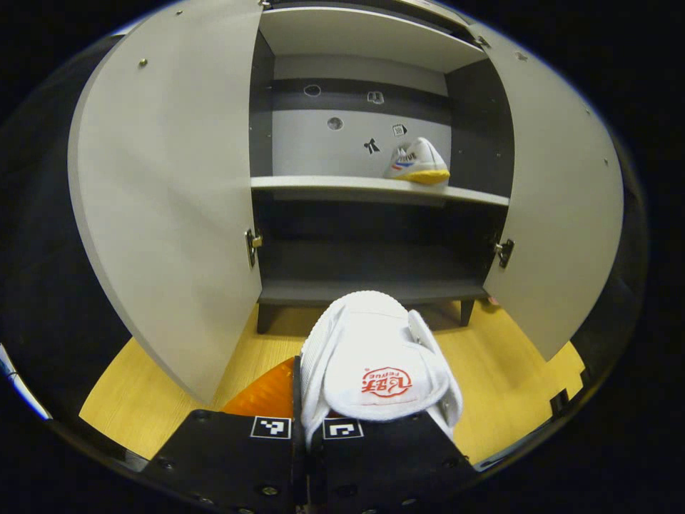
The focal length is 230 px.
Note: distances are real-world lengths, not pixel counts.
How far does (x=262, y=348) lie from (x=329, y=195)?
423 millimetres

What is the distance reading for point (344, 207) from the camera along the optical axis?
0.566 m

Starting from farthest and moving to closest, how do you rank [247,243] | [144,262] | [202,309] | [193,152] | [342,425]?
[247,243]
[202,309]
[193,152]
[144,262]
[342,425]

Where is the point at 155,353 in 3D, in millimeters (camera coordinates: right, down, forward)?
(-126, 76, 104)

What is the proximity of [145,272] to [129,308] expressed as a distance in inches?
1.18

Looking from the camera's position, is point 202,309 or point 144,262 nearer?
point 144,262

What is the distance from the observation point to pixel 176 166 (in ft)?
0.412

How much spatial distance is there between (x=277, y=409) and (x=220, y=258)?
19.2 cm

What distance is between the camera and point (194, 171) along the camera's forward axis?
0.152 meters

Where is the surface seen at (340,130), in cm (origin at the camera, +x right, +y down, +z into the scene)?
(0.6, -33.8, 46.2)

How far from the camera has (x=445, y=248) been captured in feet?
1.885

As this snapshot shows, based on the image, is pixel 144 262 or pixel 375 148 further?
pixel 375 148

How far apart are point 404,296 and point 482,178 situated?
0.347m

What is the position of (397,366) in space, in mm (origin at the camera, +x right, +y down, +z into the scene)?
(31, 65, 106)

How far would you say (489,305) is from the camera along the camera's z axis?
1.769 feet

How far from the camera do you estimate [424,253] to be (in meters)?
0.540

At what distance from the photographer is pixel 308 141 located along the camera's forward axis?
1.535 ft

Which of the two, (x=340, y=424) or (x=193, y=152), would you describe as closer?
(x=340, y=424)

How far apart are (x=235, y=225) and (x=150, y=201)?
149 millimetres

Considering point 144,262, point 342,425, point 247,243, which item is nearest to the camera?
point 342,425

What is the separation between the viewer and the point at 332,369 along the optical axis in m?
0.105

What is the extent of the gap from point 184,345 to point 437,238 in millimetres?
635

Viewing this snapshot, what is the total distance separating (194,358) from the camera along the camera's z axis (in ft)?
0.509
